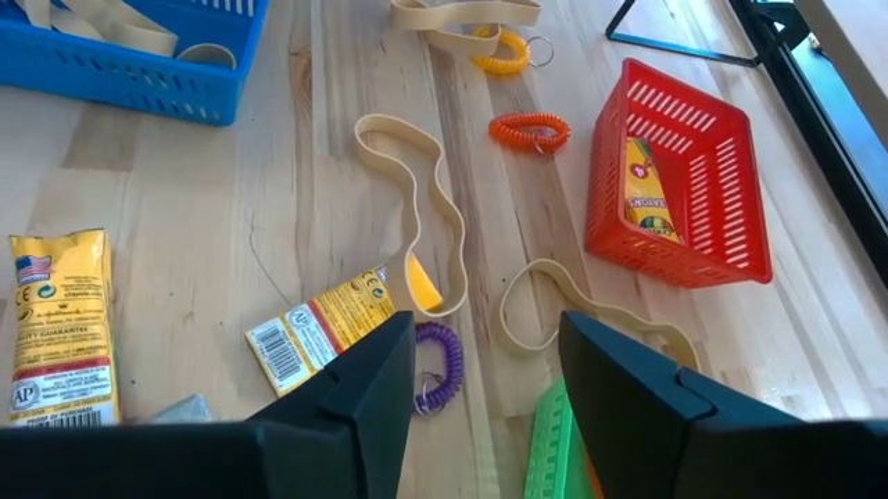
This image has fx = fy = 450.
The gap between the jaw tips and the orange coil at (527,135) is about 10 inches.
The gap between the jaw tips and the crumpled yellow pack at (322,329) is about 5 inches.
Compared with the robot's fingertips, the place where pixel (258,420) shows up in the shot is lower.
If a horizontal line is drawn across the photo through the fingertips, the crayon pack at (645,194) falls above it.
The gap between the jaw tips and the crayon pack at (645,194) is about 10 inches.
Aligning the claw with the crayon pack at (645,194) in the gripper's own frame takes 5 inches to the right and 1 inch down.
